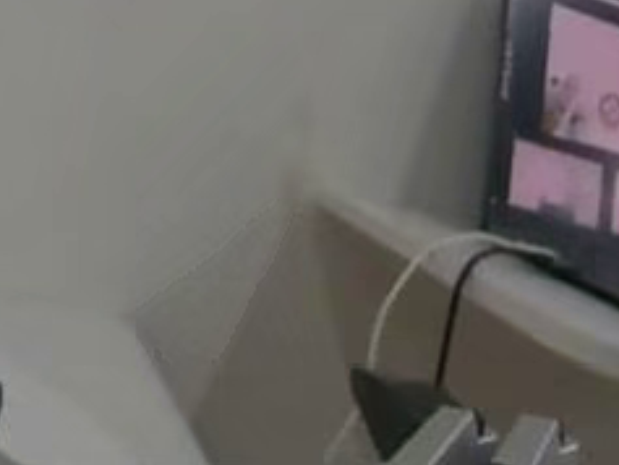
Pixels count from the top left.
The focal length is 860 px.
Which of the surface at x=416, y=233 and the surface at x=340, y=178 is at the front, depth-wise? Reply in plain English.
In the depth comparison of the surface at x=416, y=233 and the surface at x=340, y=178, the closer one is the surface at x=416, y=233.

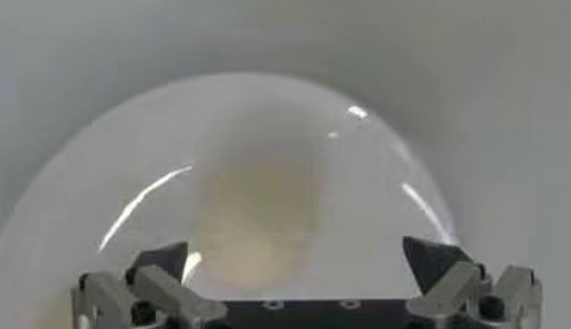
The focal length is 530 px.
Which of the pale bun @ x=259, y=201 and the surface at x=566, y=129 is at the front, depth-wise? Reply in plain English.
In the depth comparison of the pale bun @ x=259, y=201 and the surface at x=566, y=129, the closer one is the pale bun @ x=259, y=201.

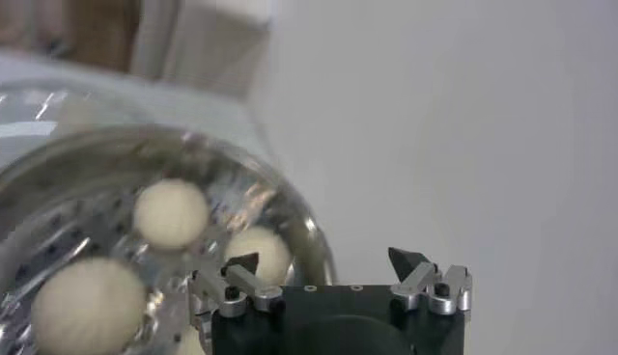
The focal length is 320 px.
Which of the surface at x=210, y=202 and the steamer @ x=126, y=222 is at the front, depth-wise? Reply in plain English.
In the depth comparison of the surface at x=210, y=202 and the steamer @ x=126, y=222, the closer one is the steamer @ x=126, y=222.

